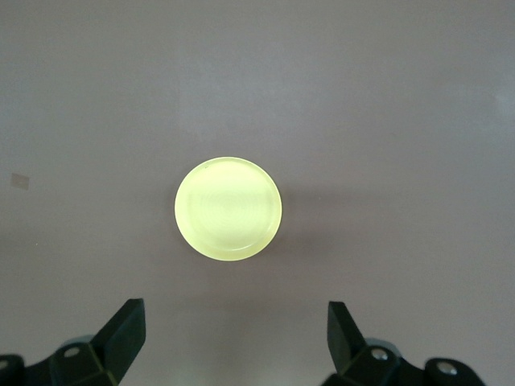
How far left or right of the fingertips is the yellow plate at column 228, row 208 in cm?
left 4.0
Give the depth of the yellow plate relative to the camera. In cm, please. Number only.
55.8
